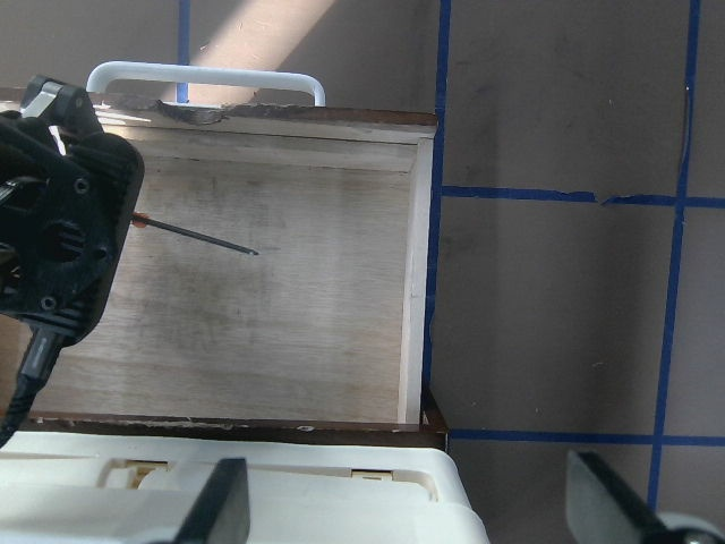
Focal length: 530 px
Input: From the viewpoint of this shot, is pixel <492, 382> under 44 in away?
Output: Yep
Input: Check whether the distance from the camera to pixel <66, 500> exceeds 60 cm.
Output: Nope
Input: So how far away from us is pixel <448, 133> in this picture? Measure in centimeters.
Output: Its depth is about 49.3 cm.
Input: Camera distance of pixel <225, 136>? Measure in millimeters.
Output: Close to 359 mm.
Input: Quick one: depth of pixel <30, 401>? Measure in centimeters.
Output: It's 24.4 cm away.
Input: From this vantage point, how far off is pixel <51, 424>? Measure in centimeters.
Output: Maybe 29.6 cm.
